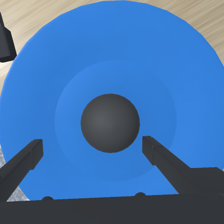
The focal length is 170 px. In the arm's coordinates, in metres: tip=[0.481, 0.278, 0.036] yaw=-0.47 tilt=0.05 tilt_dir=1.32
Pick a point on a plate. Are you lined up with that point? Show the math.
Plate: at (130, 68)
Spot straight below the gripper: (93, 141)
Error right in the image ≈ 0.044 m
Error up in the image ≈ 0.077 m
Image right, in the arm's axes = (cos(yaw), sin(yaw)) = (cos(-0.47), sin(-0.47)) = (0.892, -0.453)
Image up, in the arm's axes = (-sin(yaw), cos(yaw)) = (0.453, 0.892)
Move = error right · image right + error up · image up = 0.044 · (0.892, -0.453) + 0.077 · (0.453, 0.892) = (0.074, 0.049) m
Goal = tip + move = (0.481, 0.278) + (0.074, 0.049) = (0.555, 0.327) m
Distance to move = √(0.074² + 0.049²) = 0.089 m
Lined up (within 0.02 m)? 0.089 ≥ 0.02, so no
